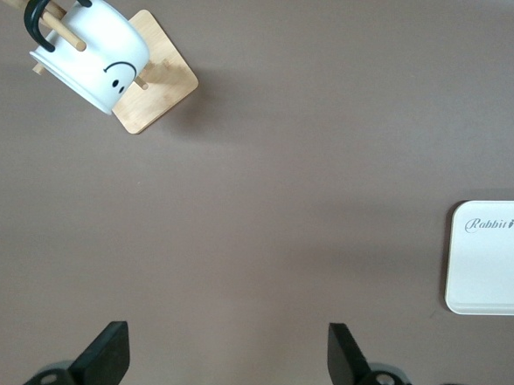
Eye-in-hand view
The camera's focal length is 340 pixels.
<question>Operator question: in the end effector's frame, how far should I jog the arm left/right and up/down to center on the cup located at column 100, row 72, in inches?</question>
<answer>It's 5.7 in left and 7.6 in up in the gripper's frame.</answer>
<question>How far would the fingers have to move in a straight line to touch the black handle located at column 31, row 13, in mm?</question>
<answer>Approximately 339 mm.</answer>
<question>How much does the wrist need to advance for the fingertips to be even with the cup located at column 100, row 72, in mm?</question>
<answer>About 203 mm, forward only.</answer>
